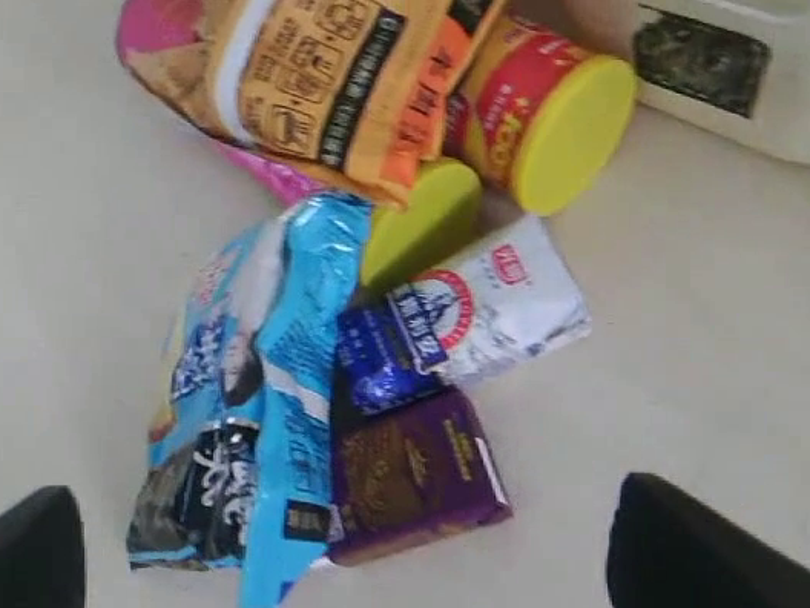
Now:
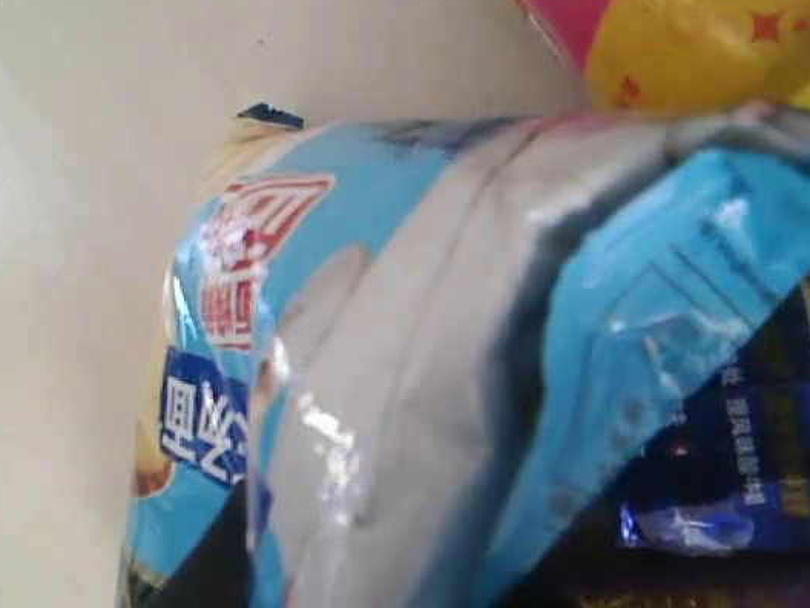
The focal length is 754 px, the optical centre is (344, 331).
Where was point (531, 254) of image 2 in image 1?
[280, 244]
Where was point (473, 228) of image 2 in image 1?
[267, 243]
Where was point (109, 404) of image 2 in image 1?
[98, 454]
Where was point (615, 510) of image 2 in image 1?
[350, 392]
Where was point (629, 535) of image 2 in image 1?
[357, 400]
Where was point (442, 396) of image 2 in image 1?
[261, 278]
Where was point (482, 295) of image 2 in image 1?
[269, 255]
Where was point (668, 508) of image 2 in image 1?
[363, 378]
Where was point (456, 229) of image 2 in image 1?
[263, 245]
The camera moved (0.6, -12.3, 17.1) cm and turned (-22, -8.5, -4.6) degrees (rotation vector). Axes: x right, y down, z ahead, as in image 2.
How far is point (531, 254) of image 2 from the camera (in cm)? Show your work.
Match in image 1: (280, 244)
Lens distortion: small
Without the rotation = (280, 244) rotated by (22, 8.5, 4.6) degrees = (413, -81)
Parallax in y = -81 - 254 = -335 px
Pixels from centre = -81 - 331 = -412 px
Depth = (focal length · move down - pixels from centre · move ahead) / parallax = (754 · (-12.3) - (-412) · 17.1) / (-335) = (-9274.2 - (-7045.2)) / (-335) = -2229 / (-335) = 6.7 cm
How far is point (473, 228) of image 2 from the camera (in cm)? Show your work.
Match in image 1: (267, 243)
Lens distortion: small
Without the rotation = (267, 243) rotated by (22, 8.5, 4.6) degrees = (399, -83)
Parallax in y = -83 - 228 = -311 px
Pixels from centre = -83 - 331 = -414 px
Depth = (focal length · move down - pixels from centre · move ahead) / parallax = (754 · (-12.3) - (-414) · 17.1) / (-311) = (-9274.2 - (-7079.4)) / (-311) = -2194.8 / (-311) = 7.1 cm
